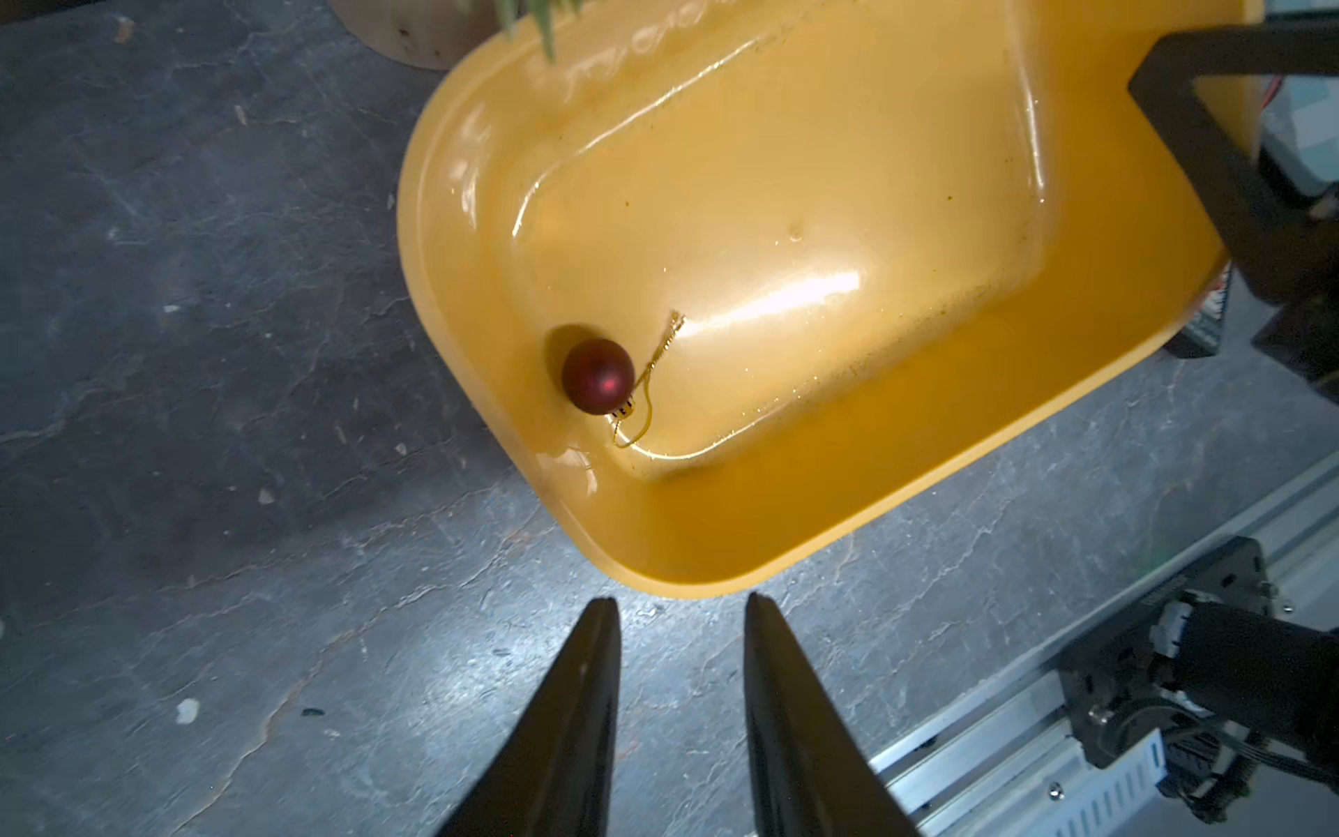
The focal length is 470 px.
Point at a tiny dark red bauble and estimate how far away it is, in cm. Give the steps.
Location: (597, 367)
Endpoints: (576, 345), (619, 406)
Size in pixels = √((619 − 576)² + (406 − 345)²) = 75 px
True size ≈ 2.7 cm
Distance from the camera = focal length × true size ÷ size in pixels = 470 × 2.7 ÷ 75 = 16.9 cm
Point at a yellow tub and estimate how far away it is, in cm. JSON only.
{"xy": [895, 193], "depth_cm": 19.9}
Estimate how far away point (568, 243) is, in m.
0.17
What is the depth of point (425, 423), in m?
0.18
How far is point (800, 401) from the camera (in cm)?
21.0
